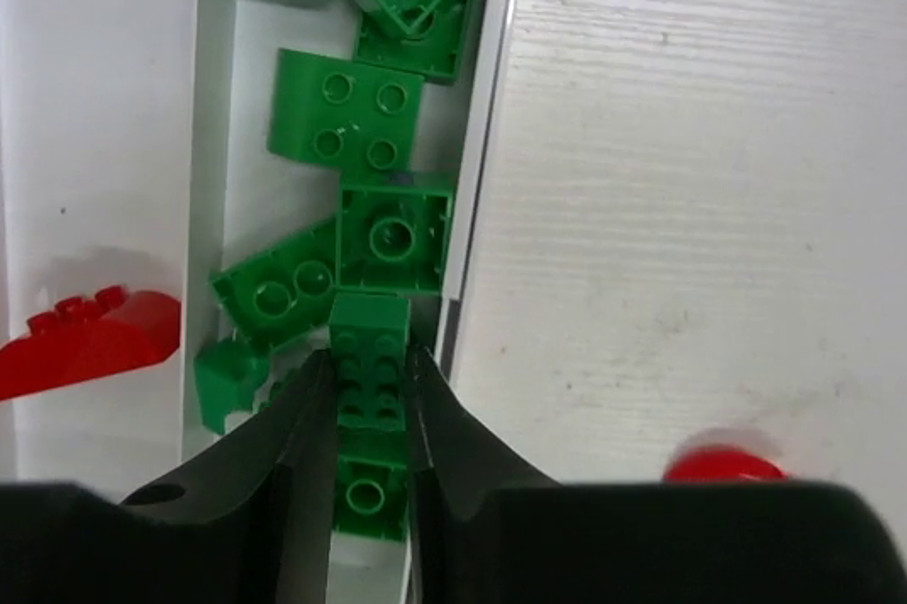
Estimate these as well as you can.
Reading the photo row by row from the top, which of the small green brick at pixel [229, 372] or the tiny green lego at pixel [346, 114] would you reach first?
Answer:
the tiny green lego
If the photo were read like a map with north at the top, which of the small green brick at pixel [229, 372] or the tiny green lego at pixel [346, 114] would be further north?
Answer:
the tiny green lego
